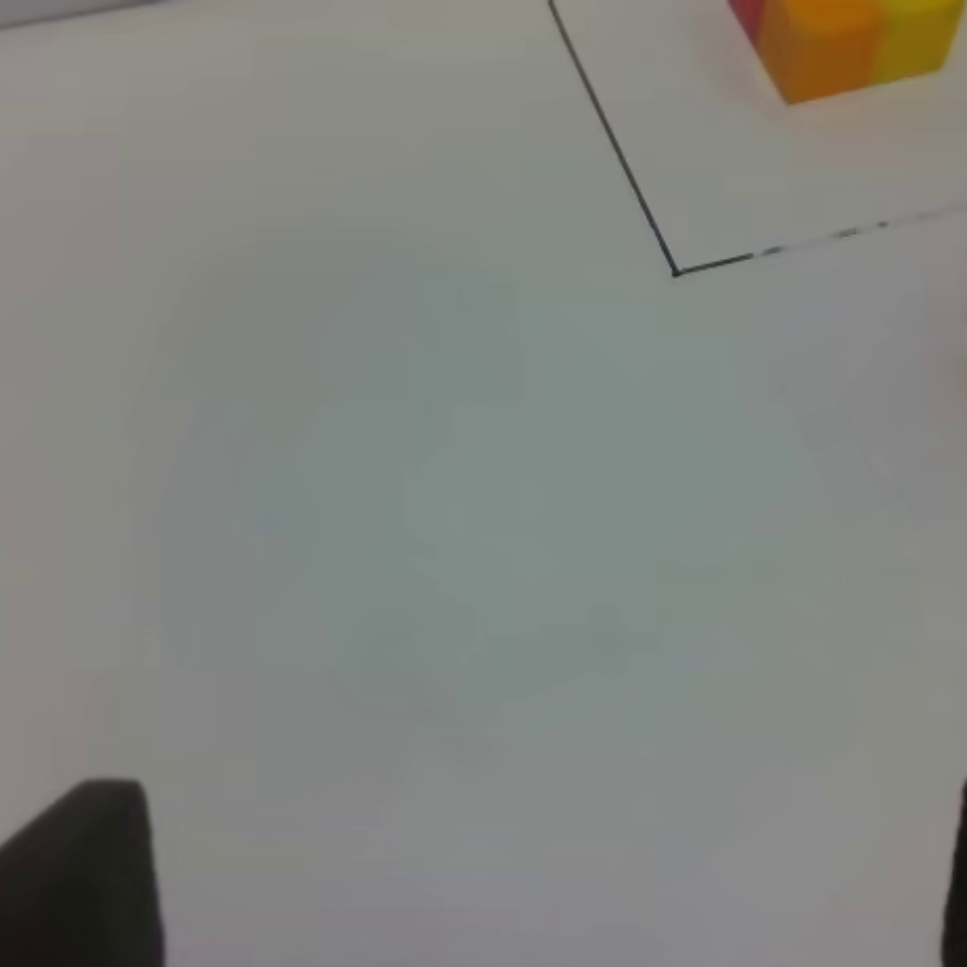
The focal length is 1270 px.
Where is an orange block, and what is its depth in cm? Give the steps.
Location: (821, 42)
Edges: (760, 51), (878, 51)
Size in the image = 878 − 760 = 118 px
True size ≈ 5.2 cm
Distance from the camera = focal length × true size ÷ size in the image = 1270 × 5.2 ÷ 118 = 56.0 cm
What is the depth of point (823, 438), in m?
0.49
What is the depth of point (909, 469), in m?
0.48
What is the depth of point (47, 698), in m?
0.43
